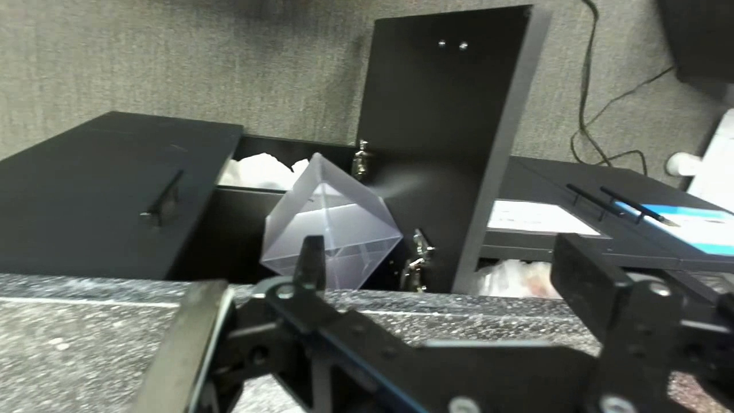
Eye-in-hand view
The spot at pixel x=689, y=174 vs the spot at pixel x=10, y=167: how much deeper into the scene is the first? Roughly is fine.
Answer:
668 mm
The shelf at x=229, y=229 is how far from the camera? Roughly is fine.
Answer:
780 mm
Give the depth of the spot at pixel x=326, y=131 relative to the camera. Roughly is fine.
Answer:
1208 mm
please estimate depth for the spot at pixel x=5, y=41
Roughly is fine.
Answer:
993 mm
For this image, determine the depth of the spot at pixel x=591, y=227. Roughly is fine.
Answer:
722 mm
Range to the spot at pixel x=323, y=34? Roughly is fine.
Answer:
1109 mm
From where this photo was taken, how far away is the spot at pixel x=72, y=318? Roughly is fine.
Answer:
357 mm
